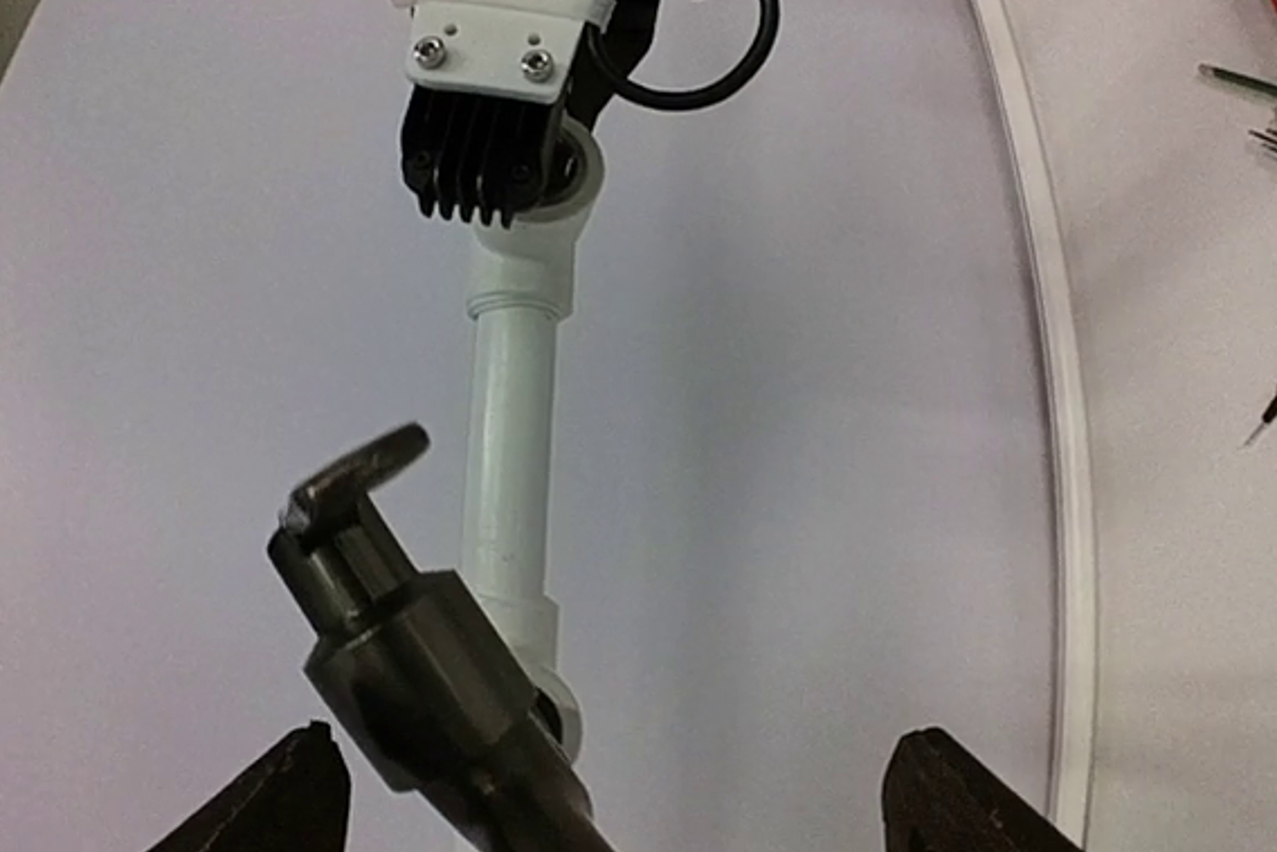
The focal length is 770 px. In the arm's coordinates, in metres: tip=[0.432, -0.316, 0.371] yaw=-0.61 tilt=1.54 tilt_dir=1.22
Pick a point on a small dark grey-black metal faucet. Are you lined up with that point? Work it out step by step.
Small dark grey-black metal faucet: at (430, 682)
Where the gripper would land, going straight down: right of the image
Error right in the image ≈ -0.001 m
Error up in the image ≈ 0.014 m
Image right, in the arm's axes = (cos(yaw), sin(yaw)) = (cos(-0.61), sin(-0.61)) = (0.820, -0.573)
Image up, in the arm's axes = (-sin(yaw), cos(yaw)) = (0.573, 0.820)
Move = error right × image right + error up × image up = -0.001 × (0.820, -0.573) + 0.014 × (0.573, 0.820) = (0.007, 0.012) m
New position = tip + move = (0.432, -0.316) + (0.007, 0.012) = (0.439, -0.304) m
Length of the move = √(0.007² + 0.012²) = 0.014 m
Lined up (within 0.02 m)? 0.014 < 0.02, so yes
